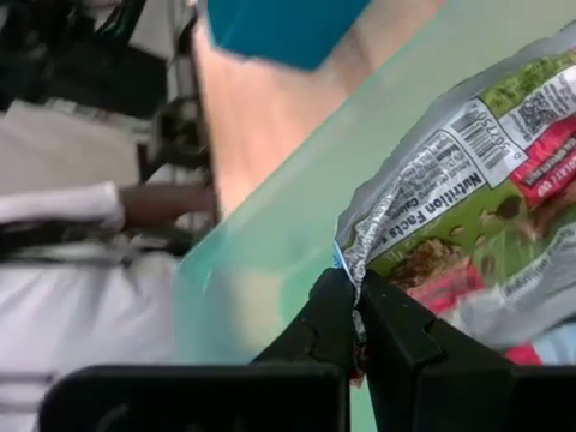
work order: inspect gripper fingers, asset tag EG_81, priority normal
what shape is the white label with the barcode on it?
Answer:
the barcode label is roughly rectangular.
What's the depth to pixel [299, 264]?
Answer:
255 millimetres
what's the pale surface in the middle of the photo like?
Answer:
a smooth, light green see-through panel
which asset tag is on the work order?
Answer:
the asset tag is EG_81.
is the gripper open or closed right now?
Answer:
it's closed, pinching the end of a wrapper.
